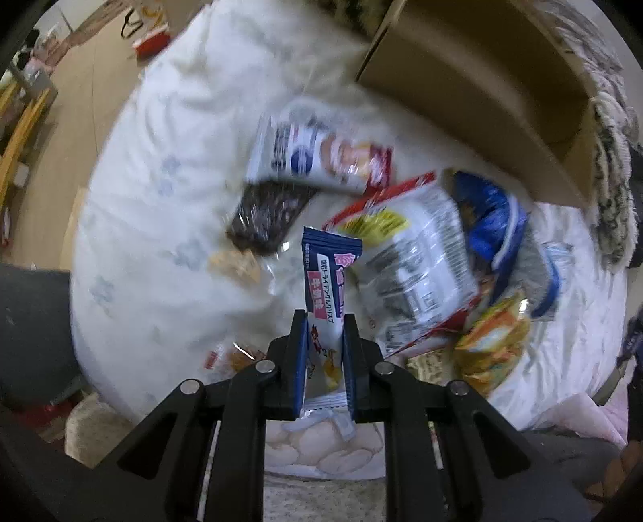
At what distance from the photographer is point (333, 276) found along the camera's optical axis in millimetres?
107

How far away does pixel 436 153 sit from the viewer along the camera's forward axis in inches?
7.77

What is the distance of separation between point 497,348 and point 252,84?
28.9cm

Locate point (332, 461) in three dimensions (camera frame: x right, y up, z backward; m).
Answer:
(0.008, -0.164, -0.149)

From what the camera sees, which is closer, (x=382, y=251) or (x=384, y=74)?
(x=382, y=251)

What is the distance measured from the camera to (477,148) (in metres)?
0.212

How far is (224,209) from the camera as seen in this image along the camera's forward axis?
15.4cm

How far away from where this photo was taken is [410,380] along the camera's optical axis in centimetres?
7.0

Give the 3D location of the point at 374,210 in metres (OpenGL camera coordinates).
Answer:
(0.029, 0.027, -0.138)

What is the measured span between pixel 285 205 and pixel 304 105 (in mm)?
90

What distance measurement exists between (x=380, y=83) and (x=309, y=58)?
73mm

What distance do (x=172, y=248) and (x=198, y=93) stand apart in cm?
13.2

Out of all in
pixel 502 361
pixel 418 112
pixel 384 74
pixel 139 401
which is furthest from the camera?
pixel 418 112

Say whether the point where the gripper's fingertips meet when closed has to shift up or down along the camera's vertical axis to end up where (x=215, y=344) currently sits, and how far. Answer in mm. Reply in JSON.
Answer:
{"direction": "down", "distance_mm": 21}

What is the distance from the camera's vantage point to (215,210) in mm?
152

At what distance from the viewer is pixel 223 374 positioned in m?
0.138

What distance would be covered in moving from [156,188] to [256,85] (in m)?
0.115

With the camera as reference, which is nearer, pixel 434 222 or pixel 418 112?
pixel 434 222

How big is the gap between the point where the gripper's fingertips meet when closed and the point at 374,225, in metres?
0.061

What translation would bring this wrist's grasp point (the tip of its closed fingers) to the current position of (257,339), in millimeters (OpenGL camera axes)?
(-41, -17, -16)

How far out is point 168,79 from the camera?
15.3cm

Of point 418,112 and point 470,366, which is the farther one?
point 418,112

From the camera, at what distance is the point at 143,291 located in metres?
0.133

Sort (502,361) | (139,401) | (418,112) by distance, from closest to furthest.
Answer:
(139,401), (502,361), (418,112)

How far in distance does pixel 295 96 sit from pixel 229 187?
9.6 cm

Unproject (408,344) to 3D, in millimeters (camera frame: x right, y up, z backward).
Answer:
(54, -55, -143)

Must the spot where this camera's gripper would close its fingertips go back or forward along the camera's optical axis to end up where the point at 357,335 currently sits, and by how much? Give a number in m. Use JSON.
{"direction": "back", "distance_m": 0.033}
